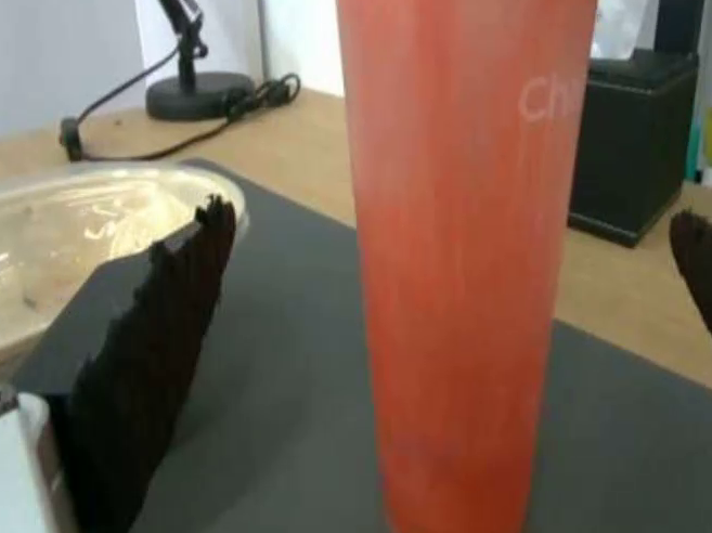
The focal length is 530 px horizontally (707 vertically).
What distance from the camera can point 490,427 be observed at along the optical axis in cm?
16.4

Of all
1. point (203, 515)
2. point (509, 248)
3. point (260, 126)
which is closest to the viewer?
point (509, 248)

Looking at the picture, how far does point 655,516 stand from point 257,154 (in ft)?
1.58

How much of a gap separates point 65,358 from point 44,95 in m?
1.17

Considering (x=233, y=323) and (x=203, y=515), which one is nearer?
(x=203, y=515)

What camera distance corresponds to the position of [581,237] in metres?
0.40

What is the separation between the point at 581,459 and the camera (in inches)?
9.06

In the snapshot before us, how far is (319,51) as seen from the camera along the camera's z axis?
0.82 meters

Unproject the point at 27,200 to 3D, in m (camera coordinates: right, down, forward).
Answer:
(-0.172, -0.027, 0.292)

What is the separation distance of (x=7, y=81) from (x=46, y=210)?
911 millimetres

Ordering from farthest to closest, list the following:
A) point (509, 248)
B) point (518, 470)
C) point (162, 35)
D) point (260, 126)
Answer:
point (162, 35), point (260, 126), point (518, 470), point (509, 248)

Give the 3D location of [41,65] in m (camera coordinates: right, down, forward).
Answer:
(-0.602, -0.293, 1.055)

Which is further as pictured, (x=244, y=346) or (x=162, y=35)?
(x=162, y=35)

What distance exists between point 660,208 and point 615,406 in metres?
0.21

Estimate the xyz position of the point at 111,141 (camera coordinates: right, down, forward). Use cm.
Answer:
(-29.0, -11.4, 65.0)

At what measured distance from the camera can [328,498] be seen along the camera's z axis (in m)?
0.23

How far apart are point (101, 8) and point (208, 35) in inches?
11.35

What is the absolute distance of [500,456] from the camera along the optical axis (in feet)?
0.56

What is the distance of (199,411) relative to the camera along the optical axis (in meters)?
0.28

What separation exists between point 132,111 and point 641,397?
0.72 meters

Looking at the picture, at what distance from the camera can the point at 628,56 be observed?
0.39 metres

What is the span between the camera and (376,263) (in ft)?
0.51
